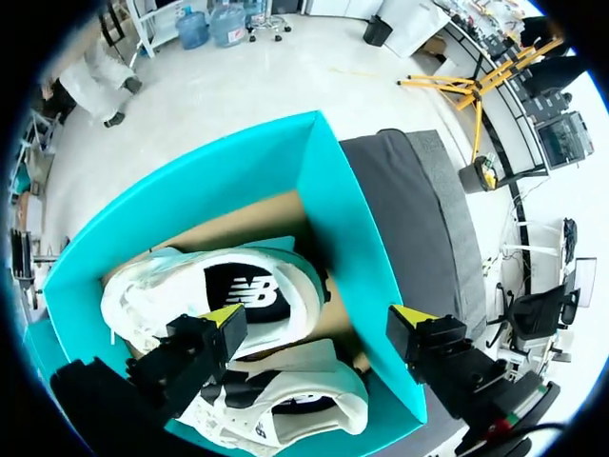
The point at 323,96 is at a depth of one thousand ninety-six millimetres.
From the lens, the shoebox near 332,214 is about one hundred fifty-seven millimetres away.
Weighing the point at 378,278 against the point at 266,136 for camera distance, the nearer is the point at 266,136.
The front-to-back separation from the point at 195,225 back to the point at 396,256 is sixty-three millimetres.
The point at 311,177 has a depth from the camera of one hundred sixty-seven millimetres.
